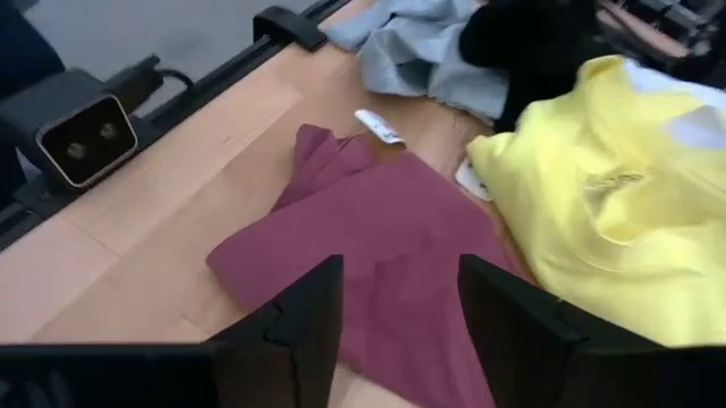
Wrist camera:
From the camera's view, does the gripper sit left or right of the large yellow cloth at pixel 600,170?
left

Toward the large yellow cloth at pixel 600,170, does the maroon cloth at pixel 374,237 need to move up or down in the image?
up

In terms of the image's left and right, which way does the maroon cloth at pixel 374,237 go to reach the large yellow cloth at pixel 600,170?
right

